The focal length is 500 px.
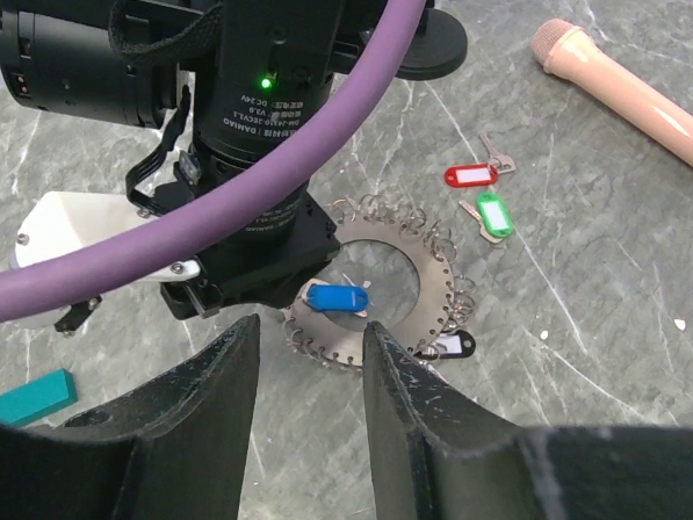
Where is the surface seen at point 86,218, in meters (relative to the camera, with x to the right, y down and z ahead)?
(-0.122, -0.019, 0.231)

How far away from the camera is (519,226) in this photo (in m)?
0.440

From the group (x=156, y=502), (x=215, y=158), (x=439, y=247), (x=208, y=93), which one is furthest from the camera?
(x=439, y=247)

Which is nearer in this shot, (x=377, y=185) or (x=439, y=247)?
(x=439, y=247)

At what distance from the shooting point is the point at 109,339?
0.390 meters

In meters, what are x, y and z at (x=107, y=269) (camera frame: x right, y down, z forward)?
(-0.040, 0.002, 0.083)

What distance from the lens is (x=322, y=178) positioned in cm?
47.0

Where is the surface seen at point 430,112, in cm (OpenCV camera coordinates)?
(8.4, -15.0, 51.3)

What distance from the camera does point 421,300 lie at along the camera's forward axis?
1.305 feet

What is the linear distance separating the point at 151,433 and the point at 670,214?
49.4cm

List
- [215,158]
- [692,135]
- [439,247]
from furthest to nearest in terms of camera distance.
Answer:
[692,135] > [439,247] > [215,158]

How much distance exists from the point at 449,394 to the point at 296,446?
283 millimetres

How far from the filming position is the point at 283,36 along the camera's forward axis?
15.6 centimetres

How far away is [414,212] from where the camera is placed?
44.8 cm

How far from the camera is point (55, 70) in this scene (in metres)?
0.178

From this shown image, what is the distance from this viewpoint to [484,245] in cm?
43.1

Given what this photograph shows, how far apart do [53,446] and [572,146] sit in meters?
0.521

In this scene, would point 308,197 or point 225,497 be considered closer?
point 225,497

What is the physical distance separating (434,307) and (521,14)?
0.403 m

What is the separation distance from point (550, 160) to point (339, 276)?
0.233 meters

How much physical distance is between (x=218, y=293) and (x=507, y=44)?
1.569 feet

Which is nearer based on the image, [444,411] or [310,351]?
[444,411]

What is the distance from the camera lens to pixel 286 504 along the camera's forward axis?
0.329m
